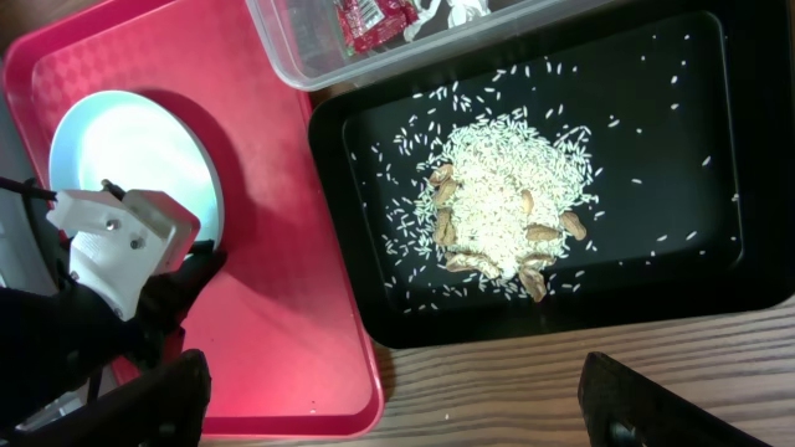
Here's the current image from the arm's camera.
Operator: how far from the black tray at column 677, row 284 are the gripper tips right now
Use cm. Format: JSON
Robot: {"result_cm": 26.3}
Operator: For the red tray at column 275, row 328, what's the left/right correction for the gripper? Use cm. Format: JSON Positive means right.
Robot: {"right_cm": -11.1}
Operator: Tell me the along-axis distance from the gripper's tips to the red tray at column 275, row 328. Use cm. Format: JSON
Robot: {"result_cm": 22.5}
